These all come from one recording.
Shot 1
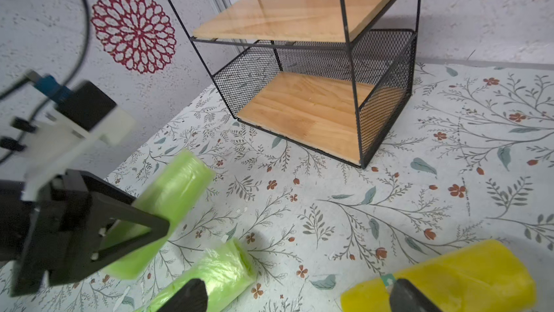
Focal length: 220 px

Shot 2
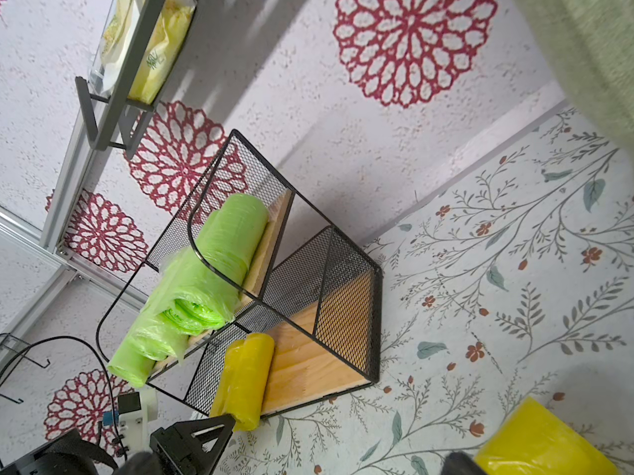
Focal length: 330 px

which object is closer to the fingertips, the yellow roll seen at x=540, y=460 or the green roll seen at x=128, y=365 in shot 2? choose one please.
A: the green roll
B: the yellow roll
B

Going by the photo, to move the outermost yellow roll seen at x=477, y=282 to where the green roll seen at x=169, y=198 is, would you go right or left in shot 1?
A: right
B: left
B

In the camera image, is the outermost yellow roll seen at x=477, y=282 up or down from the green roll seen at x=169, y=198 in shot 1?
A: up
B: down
B

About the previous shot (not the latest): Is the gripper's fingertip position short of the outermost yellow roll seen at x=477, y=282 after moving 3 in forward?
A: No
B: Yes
A

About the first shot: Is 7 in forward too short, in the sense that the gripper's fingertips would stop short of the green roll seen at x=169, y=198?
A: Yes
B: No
B

